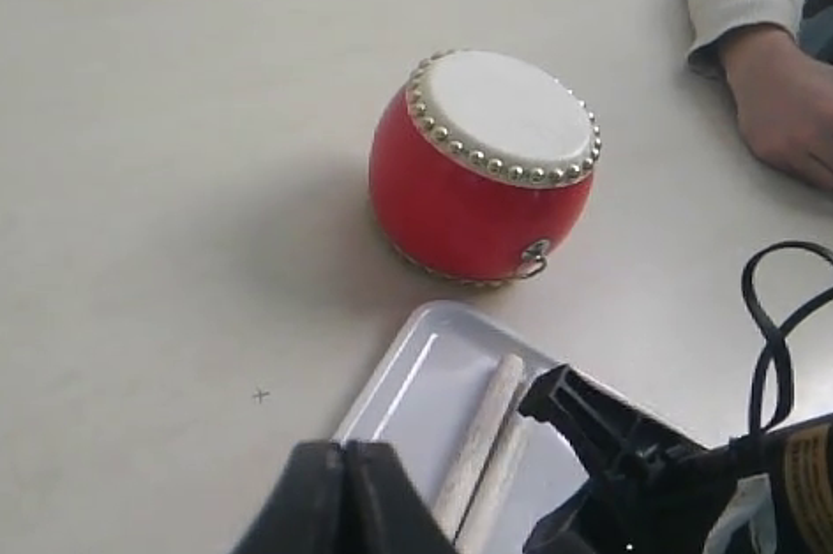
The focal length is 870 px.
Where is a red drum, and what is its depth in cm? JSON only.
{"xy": [484, 152], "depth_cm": 47.4}
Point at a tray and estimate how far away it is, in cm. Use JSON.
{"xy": [419, 401], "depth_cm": 47.9}
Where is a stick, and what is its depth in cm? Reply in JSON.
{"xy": [461, 480], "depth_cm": 44.9}
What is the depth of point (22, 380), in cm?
42.9
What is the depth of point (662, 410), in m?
0.520
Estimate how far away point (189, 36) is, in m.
0.653
